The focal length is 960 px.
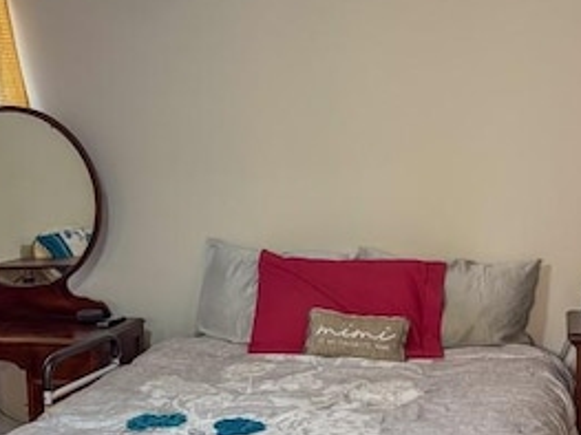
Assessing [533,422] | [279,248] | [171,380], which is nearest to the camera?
[533,422]

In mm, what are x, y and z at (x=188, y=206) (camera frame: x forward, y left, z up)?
(3776, 396, 40)

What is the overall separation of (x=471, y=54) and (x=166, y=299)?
1516 mm

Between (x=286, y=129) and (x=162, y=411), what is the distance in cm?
133

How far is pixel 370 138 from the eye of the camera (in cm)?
354

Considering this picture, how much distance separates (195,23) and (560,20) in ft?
4.41

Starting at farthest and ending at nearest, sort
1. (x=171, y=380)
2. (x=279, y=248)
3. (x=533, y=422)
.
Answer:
(x=279, y=248), (x=171, y=380), (x=533, y=422)

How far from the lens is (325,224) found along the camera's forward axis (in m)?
3.61

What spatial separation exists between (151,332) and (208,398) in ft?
3.60

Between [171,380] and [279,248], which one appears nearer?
[171,380]

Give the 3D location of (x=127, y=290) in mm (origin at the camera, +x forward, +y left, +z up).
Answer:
(3890, 660, -298)

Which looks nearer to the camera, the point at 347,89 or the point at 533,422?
the point at 533,422

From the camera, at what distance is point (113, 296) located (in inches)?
154

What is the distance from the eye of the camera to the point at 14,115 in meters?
3.87

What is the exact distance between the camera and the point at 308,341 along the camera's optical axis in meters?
3.24

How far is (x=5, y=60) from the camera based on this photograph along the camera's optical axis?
12.7 feet

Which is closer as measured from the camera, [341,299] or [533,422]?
[533,422]

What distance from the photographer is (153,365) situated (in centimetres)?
322

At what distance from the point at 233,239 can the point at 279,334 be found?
1.87ft

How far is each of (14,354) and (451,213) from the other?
1.67m

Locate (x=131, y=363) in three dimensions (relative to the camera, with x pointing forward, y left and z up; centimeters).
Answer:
(346, 58, -53)

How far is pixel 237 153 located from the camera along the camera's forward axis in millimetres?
3696

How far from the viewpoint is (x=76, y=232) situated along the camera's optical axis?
386 centimetres
